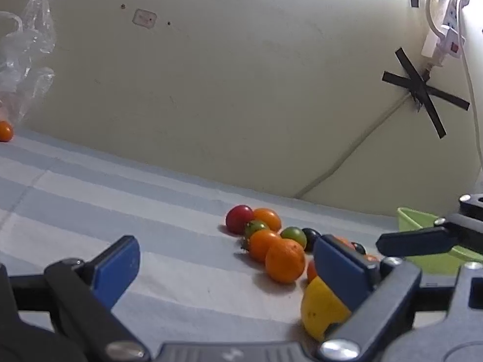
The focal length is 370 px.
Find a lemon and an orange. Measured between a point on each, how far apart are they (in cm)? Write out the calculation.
Lemon: at (322, 309), depth ≈ 20.7 cm
Orange: at (284, 261), depth ≈ 29.1 cm
Offset across the image ≈ 1.5 cm
Depth offset = 29.1 − 20.7 = 8.4 cm
Straight-line distance = √(offset across the image² + depth offset²) = √(1.5² + 8.4²) = 8.5 cm
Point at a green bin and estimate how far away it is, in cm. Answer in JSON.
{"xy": [436, 263], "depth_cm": 33.9}
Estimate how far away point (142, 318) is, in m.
0.21
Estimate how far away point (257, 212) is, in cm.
38.0
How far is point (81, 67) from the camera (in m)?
0.54
